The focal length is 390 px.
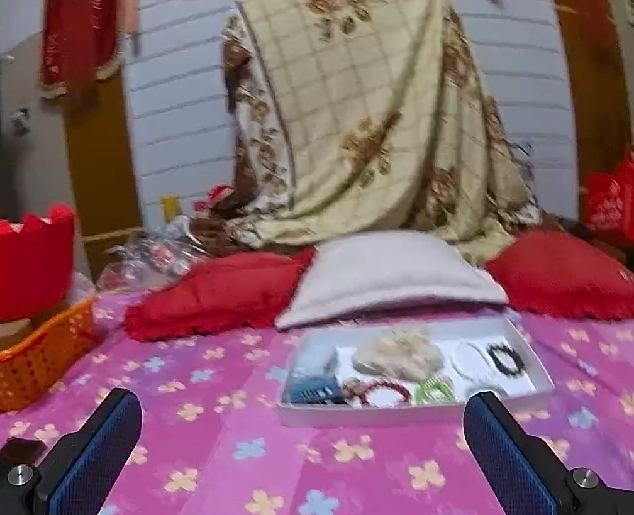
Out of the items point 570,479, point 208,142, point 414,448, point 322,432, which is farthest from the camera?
point 208,142

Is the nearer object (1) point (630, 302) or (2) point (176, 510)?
(2) point (176, 510)

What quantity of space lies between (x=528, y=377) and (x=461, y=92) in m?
1.004

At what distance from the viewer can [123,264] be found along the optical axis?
103.0 cm

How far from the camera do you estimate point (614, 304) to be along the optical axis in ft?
1.833

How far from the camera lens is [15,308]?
1.644ft

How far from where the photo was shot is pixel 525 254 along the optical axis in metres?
0.737

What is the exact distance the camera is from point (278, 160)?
1.287 meters

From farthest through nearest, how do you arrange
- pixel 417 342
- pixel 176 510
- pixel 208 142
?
pixel 208 142 → pixel 417 342 → pixel 176 510

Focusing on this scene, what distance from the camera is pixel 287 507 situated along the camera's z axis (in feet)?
1.010

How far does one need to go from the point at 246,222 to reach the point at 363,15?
2.637 feet

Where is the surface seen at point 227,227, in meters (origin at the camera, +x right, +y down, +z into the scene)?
(-0.287, -0.097, 1.221)

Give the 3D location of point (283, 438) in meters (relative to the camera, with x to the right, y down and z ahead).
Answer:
(-0.038, 0.209, 0.412)

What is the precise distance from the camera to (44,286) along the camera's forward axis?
0.549 m

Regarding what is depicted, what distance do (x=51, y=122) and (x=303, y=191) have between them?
4.018 ft

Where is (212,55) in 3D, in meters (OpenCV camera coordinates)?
(-0.387, -0.780, 1.297)

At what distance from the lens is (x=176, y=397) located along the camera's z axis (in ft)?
1.677

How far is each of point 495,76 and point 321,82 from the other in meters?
0.677

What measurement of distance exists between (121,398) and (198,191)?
56.05 inches

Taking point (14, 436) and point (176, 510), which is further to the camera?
point (14, 436)

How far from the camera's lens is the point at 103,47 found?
1.244 m

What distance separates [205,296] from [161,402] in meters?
0.292

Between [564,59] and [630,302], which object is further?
[564,59]
